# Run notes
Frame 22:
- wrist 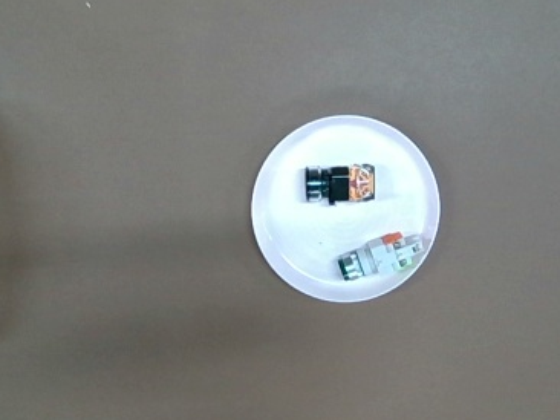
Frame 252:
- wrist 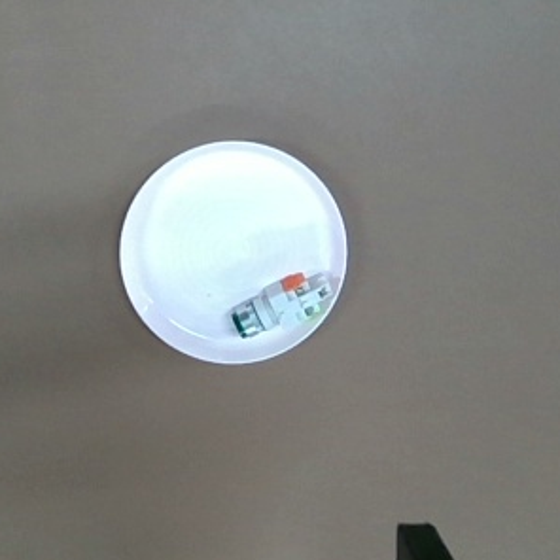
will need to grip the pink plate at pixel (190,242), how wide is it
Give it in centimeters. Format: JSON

{"answer_cm": 18.5}

